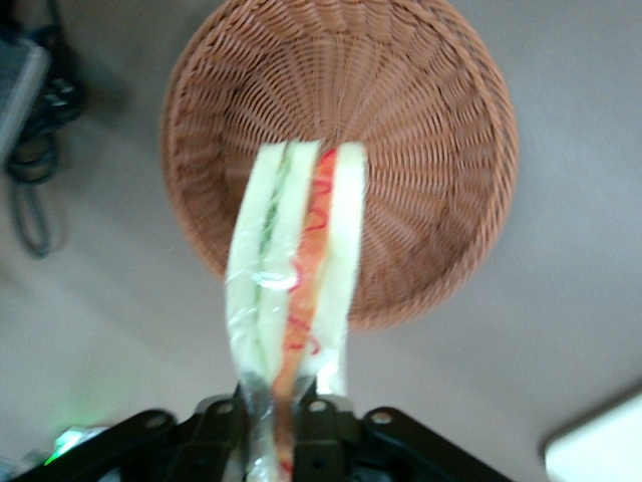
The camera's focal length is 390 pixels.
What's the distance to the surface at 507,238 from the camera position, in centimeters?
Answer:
35.9
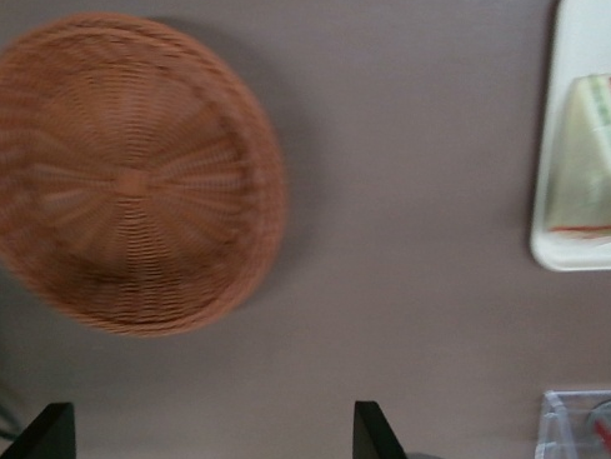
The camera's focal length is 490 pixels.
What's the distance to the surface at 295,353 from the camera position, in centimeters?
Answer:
53.5
